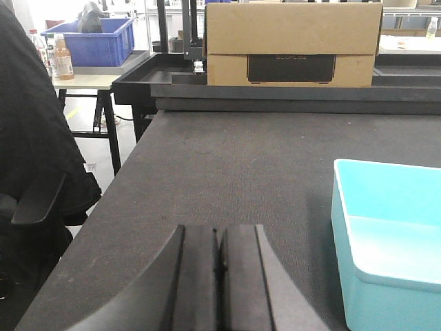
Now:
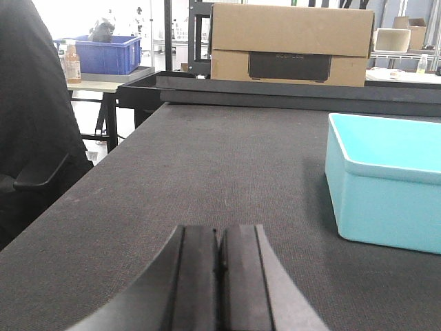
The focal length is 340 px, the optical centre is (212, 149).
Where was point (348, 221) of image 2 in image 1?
[356, 317]
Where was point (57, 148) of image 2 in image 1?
[54, 165]
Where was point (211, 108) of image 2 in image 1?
[209, 118]
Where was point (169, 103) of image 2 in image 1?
[165, 111]
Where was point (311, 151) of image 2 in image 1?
[316, 183]
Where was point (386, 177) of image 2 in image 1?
[398, 286]
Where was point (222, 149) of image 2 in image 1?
[222, 186]
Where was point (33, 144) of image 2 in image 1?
[29, 162]
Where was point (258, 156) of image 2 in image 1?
[260, 195]
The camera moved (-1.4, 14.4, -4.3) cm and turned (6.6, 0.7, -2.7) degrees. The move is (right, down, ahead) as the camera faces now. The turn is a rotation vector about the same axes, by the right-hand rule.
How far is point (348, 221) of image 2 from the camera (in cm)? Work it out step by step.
In image 1: (356, 317)
Lens distortion: small
With the camera's turn undone = (356, 317) rotated by (-6.6, -0.7, 2.7) degrees = (351, 375)
Disparity in y = 375 − 221 = 154 px
Pixels from centre = 375 − 149 = 226 px
Depth = (focal length × move down − pixels from centre × move ahead) ÷ disparity = (340 × 14.4 − 226 × (-4.3)) ÷ 154 = (4896 − (-971.8)) ÷ 154 = 5867.8 ÷ 154 = 38.1 cm
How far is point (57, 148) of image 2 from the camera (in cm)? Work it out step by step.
In image 1: (54, 165)
Lens distortion: small
With the camera's turn undone = (54, 165) rotated by (-6.6, -0.7, 2.7) degrees = (46, 197)
Disparity in y = 197 − 148 = 49 px
Pixels from centre = 197 − 149 = 48 px
Depth = (focal length × move down − pixels from centre × move ahead) ÷ disparity = (340 × 14.4 − 48 × (-4.3)) ÷ 49 = (4896 − (-206.4)) ÷ 49 = 5102.4 ÷ 49 = 104.1 cm
